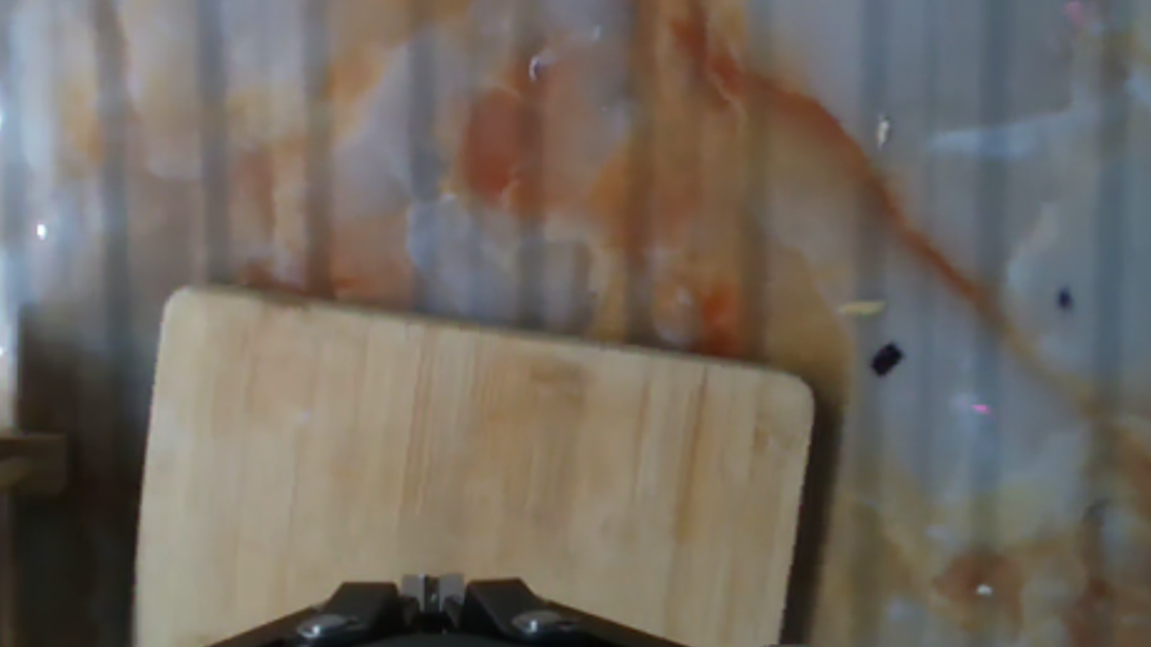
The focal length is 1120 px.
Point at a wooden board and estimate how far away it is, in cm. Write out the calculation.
Position in the image: (383, 445)
Endpoints: (144, 473), (789, 549)
Size in pixels = √((789 − 144)² + (549 − 473)²) = 649 px
True size ≈ 23.3 cm
Depth = focal length × true size ÷ size in pixels = 1120 × 23.3 ÷ 649 = 40.2 cm
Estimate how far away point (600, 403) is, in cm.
39.8
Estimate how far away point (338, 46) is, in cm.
41.6
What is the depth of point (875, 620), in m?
0.409
